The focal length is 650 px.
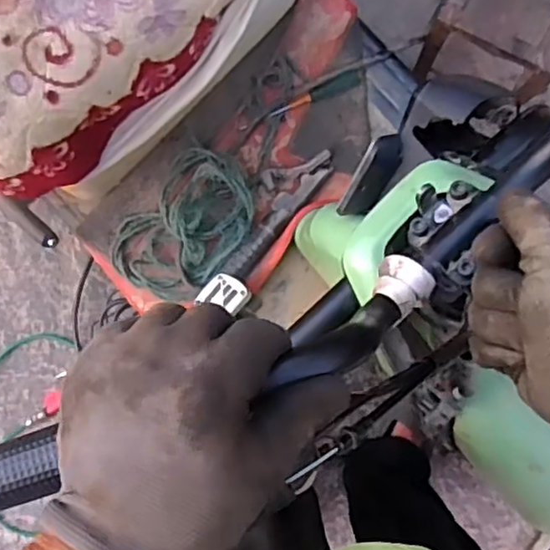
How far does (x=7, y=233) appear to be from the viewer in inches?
54.47

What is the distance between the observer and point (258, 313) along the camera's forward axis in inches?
42.20

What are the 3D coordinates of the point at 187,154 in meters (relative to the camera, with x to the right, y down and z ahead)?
(-0.142, -0.195, 1.060)

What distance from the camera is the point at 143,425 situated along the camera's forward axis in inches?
10.23

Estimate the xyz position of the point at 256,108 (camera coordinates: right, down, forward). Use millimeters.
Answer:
(-31, -269, 1068)

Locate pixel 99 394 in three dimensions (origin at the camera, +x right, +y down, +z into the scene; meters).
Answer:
(-0.076, 0.052, 0.277)

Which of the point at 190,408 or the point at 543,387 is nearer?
the point at 190,408

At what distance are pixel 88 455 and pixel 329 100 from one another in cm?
89.9

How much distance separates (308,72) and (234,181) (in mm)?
223

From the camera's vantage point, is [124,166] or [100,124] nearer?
[100,124]

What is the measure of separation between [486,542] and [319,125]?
0.881 meters

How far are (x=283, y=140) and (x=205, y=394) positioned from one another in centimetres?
86.5

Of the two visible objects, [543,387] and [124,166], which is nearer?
[543,387]

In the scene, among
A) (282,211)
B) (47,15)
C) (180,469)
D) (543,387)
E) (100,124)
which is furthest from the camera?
(282,211)

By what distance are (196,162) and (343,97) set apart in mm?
261

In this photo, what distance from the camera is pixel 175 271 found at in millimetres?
1059

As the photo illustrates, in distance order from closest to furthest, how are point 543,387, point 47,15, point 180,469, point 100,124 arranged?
point 180,469
point 543,387
point 47,15
point 100,124

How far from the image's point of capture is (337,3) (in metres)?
1.091

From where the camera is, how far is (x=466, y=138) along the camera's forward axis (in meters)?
0.763

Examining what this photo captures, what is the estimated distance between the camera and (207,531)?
26.1cm

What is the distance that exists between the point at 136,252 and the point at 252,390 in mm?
822

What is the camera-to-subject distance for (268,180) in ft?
3.487

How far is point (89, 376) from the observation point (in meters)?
0.281
